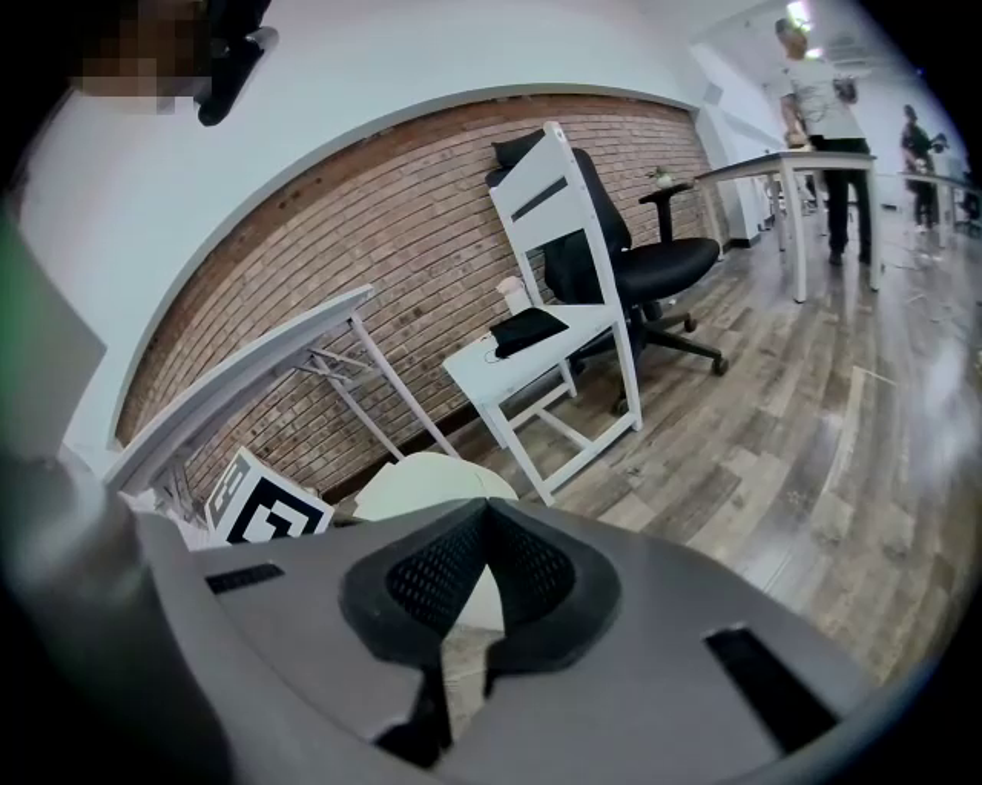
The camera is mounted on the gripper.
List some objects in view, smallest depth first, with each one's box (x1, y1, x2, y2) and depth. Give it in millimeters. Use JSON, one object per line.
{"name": "white wooden chair", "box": [443, 121, 641, 504], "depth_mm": 495}
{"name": "black office chair", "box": [485, 132, 729, 376], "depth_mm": 500}

